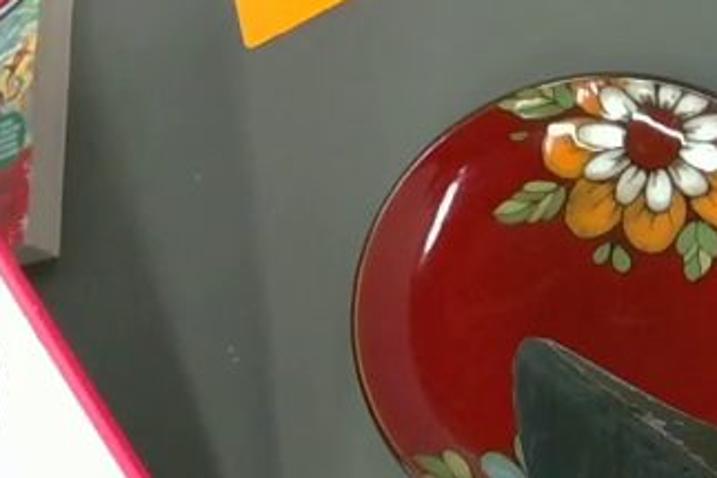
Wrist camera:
### Starting from the centre of the picture, which direction leads away from the red floral plate at (633,221), right or left?
Left

### Of the two upright gridlines in a rule-of-thirds overlay, which one, right or left, is closer to the red floral plate at (633,221)?
Right

